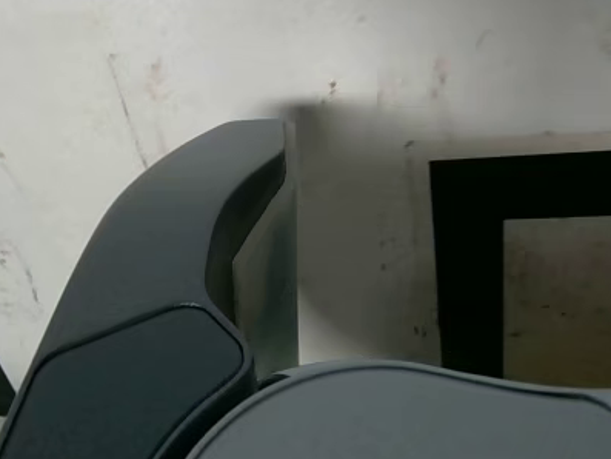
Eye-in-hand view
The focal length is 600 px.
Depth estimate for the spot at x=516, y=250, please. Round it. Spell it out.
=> sixteen centimetres
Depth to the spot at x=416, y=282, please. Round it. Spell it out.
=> seventeen centimetres
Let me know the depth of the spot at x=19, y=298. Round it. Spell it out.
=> twenty-one centimetres
